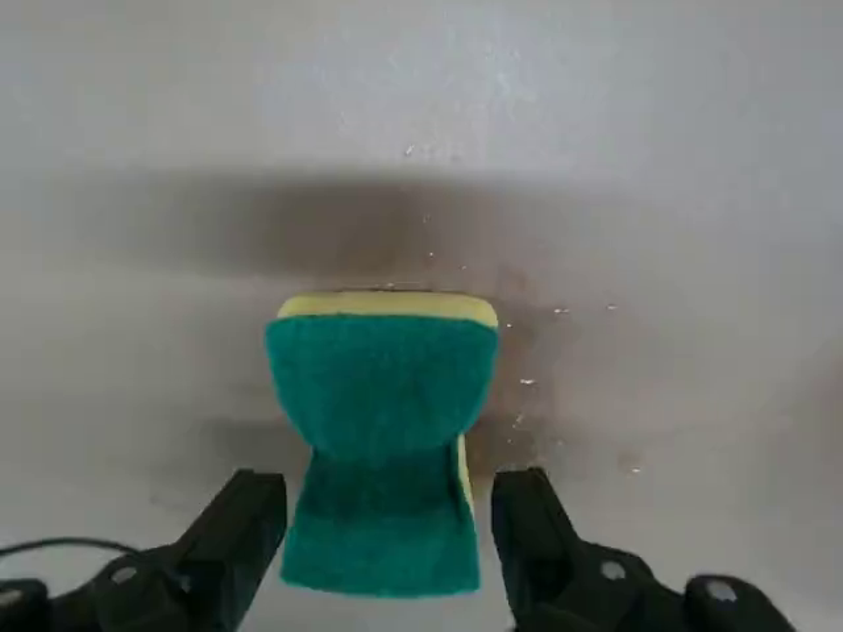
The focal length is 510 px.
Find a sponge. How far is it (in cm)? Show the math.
Location: (380, 443)
Edges: (382, 291), (382, 597)
Size in pixels = 597 - 291 = 306 px
True size ≈ 10.2 cm
Depth = focal length × true size / size in pixels = 510 × 10.2 / 306 = 17.0 cm
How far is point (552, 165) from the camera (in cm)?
16.3
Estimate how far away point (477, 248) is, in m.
0.171
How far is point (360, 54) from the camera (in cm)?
15.3
